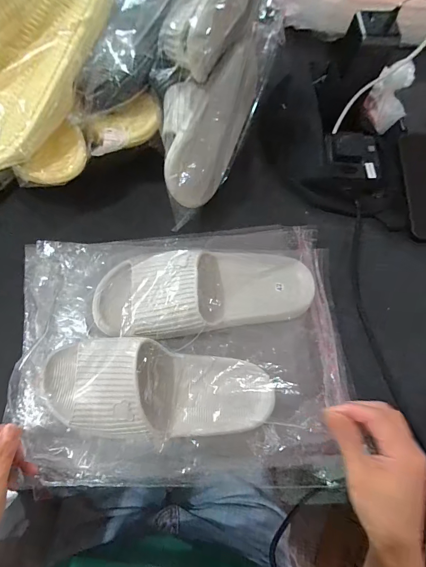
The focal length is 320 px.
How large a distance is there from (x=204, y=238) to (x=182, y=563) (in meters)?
0.44

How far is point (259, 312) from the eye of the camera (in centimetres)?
41.4

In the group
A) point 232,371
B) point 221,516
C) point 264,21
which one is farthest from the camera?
point 264,21

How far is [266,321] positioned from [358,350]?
4.69 inches

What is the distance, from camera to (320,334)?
0.41 metres

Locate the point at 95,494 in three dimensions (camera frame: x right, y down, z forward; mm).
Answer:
(-190, 341, 454)

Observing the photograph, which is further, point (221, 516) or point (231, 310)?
point (221, 516)

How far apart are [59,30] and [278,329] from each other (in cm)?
42.3

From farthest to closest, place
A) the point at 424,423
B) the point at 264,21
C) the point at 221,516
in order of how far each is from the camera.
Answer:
the point at 264,21 → the point at 221,516 → the point at 424,423

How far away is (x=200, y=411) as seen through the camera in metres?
0.34

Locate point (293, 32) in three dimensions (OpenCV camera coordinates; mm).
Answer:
(133, -431, 644)

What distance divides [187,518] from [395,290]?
44.4 cm

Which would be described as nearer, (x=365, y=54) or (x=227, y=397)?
(x=227, y=397)

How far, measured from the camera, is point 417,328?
440 mm

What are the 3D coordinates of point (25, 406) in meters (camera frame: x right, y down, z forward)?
(-0.217, 0.142, 0.329)

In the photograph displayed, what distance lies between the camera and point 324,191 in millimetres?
494

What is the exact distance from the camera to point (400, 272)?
1.561 ft

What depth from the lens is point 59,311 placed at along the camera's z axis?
385mm

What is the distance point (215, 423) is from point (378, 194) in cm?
40.3

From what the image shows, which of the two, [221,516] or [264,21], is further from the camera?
[264,21]

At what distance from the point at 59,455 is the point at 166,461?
115 millimetres

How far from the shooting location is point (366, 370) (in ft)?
1.33

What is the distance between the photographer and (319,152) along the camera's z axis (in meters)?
0.51
